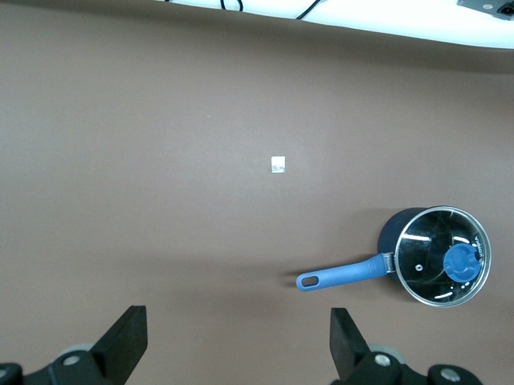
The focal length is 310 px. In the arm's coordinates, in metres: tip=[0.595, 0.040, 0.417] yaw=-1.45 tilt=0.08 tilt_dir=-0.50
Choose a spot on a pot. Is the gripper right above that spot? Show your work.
Pot: pixel (395, 233)
Where the gripper would land: (243, 224)
Gap right in the picture ≈ 0.262 m
Gap up in the picture ≈ -0.016 m
Picture right, in the arm's axes = (cos(yaw), sin(yaw)) = (cos(-1.45), sin(-1.45)) = (0.121, -0.993)
Picture up, in the arm's axes = (-sin(yaw), cos(yaw)) = (0.993, 0.121)
Move = gap right × picture right + gap up × picture up = 0.262 × (0.121, -0.993) + (-0.016) × (0.993, 0.121) = (0.016, -0.262) m
Goal = tip + move = (0.595, 0.040) + (0.016, -0.262) = (0.611, -0.222) m
Length of the move = √(0.016² + (-0.262)²) = 0.262 m
Lined up (within 0.02 m)? 0.262 ≥ 0.02, so no
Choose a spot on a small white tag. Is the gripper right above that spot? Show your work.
Small white tag: pixel (278, 166)
Where the gripper would land: (243, 224)
Gap right in the picture ≈ 0.067 m
Gap up in the picture ≈ 0.109 m
Picture right, in the arm's axes = (cos(yaw), sin(yaw)) = (cos(-1.45), sin(-1.45)) = (0.121, -0.993)
Picture up, in the arm's axes = (-sin(yaw), cos(yaw)) = (0.993, 0.121)
Move = gap right × picture right + gap up × picture up = 0.067 × (0.121, -0.993) + 0.109 × (0.993, 0.121) = (0.116, -0.053) m
Goal = tip + move = (0.595, 0.040) + (0.116, -0.053) = (0.711, -0.013) m
Length of the move = √(0.116² + (-0.053)²) = 0.128 m
Lined up (within 0.02 m)? 0.128 ≥ 0.02, so no
